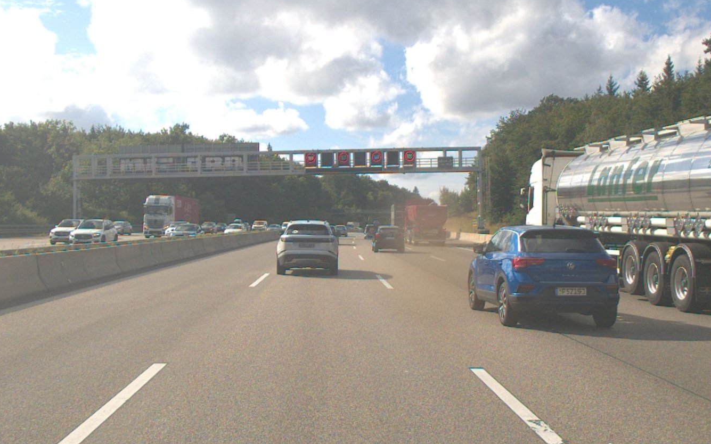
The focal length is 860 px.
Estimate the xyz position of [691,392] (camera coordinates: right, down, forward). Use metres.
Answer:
(3.15, 1.53, 8.15)

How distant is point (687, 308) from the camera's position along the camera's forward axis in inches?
662

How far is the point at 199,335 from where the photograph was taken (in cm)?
1201

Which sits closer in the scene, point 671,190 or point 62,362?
point 62,362

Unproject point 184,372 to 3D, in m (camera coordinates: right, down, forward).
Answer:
(-1.78, 1.50, 8.90)

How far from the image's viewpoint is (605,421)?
689 cm

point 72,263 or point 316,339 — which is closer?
point 316,339

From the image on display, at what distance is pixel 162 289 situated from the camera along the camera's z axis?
20.1m

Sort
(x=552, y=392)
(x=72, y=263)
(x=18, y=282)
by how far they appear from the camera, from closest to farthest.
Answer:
(x=552, y=392) → (x=18, y=282) → (x=72, y=263)

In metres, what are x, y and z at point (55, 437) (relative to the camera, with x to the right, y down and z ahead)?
(-2.17, 1.48, 6.16)

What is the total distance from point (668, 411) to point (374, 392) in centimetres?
257

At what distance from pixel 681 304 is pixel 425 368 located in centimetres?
911

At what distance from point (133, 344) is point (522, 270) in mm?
5465

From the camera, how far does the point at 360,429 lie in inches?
258

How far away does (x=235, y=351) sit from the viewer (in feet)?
34.6

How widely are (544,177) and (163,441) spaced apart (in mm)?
22404

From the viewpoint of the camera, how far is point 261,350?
1066 cm

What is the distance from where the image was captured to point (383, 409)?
24.0 ft

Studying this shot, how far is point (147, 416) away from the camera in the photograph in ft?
22.4

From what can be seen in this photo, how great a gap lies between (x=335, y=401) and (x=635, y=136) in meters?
15.3

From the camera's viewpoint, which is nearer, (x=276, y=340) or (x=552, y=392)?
(x=552, y=392)

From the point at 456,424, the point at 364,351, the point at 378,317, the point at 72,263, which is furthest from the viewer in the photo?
the point at 72,263

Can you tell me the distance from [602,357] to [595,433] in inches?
160
